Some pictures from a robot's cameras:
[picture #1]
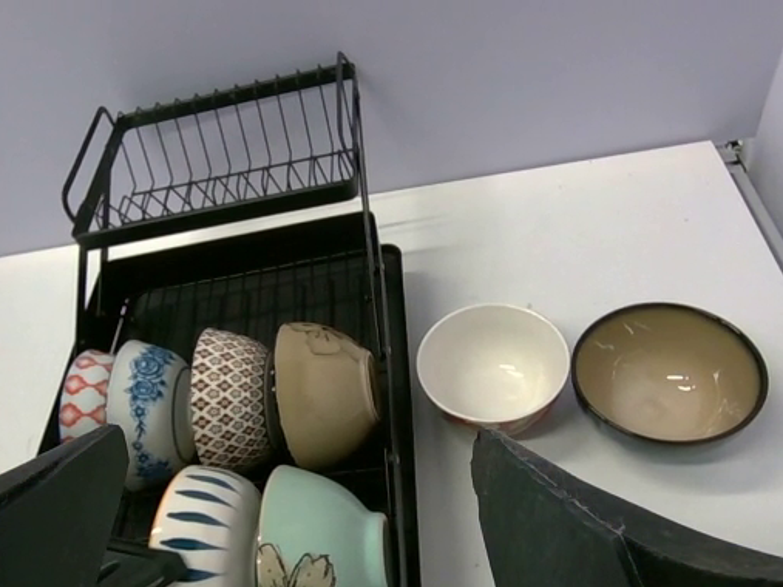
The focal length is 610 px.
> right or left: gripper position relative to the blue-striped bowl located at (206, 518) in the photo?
right
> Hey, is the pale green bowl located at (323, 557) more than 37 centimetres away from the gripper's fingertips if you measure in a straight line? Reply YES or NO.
NO
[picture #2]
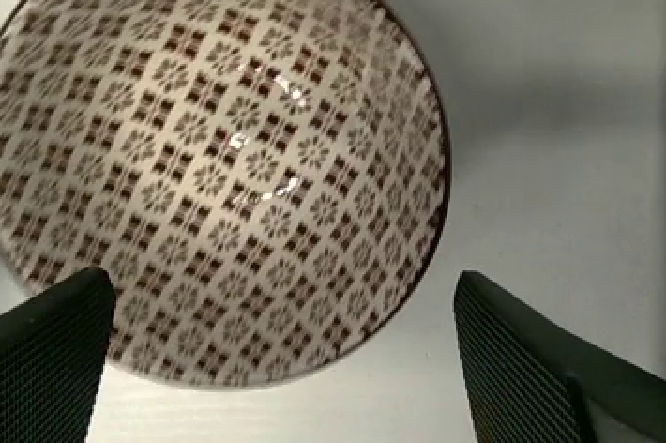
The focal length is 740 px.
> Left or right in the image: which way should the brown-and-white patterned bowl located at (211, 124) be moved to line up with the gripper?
right
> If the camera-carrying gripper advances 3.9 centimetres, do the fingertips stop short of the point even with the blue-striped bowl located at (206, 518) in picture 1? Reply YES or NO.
YES
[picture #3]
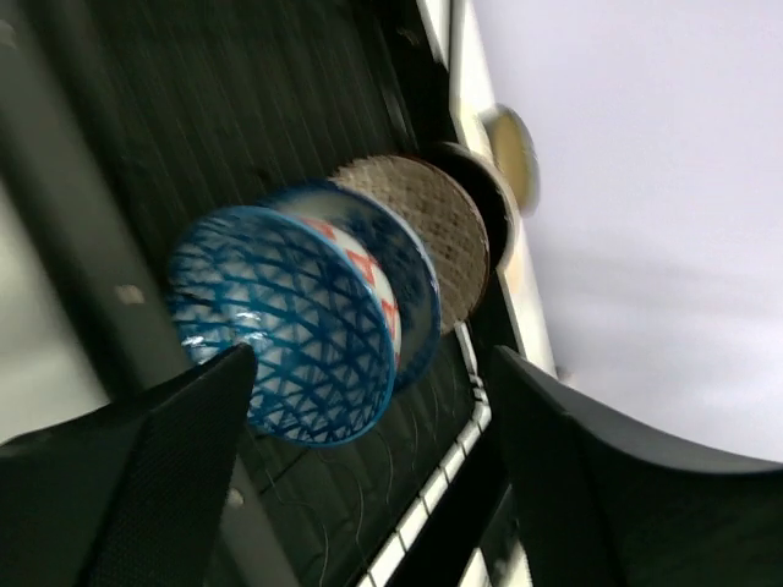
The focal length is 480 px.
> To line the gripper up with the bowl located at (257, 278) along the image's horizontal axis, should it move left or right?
left
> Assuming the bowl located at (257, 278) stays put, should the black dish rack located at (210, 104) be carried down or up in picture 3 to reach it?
down
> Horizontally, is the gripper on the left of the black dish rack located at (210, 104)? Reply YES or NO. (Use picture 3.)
NO
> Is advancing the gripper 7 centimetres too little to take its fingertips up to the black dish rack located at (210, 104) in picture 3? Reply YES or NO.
YES
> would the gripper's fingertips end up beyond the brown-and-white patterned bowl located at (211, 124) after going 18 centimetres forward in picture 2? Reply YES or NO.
YES
